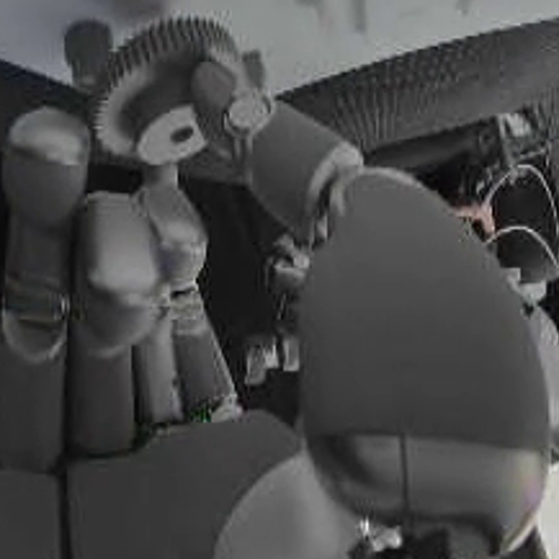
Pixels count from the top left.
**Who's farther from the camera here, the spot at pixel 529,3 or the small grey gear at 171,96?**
the spot at pixel 529,3

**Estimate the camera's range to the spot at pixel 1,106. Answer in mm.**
approximately 152 millimeters

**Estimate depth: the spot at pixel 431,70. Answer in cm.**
approximately 28.1 centimeters

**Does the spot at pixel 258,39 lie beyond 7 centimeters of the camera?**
yes

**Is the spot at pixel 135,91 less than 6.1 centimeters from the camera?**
no

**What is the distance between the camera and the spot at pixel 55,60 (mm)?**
approximately 128 millimeters

